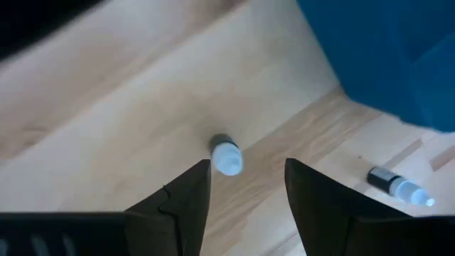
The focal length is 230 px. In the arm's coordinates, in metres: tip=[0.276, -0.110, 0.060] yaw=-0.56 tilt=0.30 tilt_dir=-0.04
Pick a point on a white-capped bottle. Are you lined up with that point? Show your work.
White-capped bottle: pixel (226, 158)
Going straight down, the gripper lands at: (234, 153)
Error right in the image ≈ -0.005 m
Error up in the image ≈ -0.002 m
Image right, in the arm's axes = (cos(yaw), sin(yaw)) = (cos(-0.56), sin(-0.56)) = (0.847, -0.531)
Image up, in the arm's axes = (-sin(yaw), cos(yaw)) = (0.531, 0.847)
Move = error right × image right + error up × image up = -0.005 × (0.847, -0.531) + (-0.002) × (0.531, 0.847) = (-0.005, 0.001) m
New position = tip + move = (0.276, -0.110) + (-0.005, 0.001) = (0.271, -0.109) m
Distance to move = √((-0.005)² + 0.001²) = 0.005 m
Lined up (within 0.02 m)? 0.005 < 0.02, so yes
